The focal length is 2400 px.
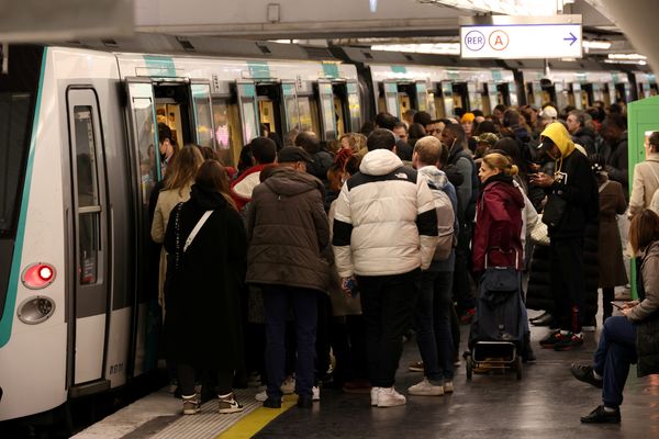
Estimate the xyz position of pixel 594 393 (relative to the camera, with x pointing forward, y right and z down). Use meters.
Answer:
(16.04, 1.77, 1.16)

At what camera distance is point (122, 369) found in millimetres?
15543

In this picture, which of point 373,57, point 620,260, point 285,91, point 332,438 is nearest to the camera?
point 332,438

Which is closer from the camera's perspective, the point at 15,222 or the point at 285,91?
the point at 15,222

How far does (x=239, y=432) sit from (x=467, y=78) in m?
29.1

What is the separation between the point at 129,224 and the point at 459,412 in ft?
8.25

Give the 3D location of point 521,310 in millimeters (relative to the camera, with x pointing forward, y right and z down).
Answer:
(16852, 1347, 637)

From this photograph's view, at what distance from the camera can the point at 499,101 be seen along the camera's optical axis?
4690 centimetres

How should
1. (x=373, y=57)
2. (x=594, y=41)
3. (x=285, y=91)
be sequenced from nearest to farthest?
1. (x=285, y=91)
2. (x=373, y=57)
3. (x=594, y=41)

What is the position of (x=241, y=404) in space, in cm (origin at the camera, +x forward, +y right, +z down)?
(1552, -57, 120)

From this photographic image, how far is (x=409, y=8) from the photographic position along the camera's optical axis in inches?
1429

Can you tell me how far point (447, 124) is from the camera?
2140 centimetres

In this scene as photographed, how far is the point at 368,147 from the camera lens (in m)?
17.0

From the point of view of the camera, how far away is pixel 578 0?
36.6 meters

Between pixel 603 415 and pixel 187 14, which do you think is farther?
pixel 187 14

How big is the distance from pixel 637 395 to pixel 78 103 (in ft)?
13.9

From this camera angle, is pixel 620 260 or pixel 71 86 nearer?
pixel 71 86

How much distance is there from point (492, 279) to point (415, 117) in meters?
8.79

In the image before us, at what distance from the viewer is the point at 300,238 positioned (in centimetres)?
1472

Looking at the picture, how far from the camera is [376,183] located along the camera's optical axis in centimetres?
1477

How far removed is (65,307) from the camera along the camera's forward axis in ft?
46.3

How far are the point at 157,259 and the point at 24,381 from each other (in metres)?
2.45

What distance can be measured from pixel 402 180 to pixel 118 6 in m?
10.6
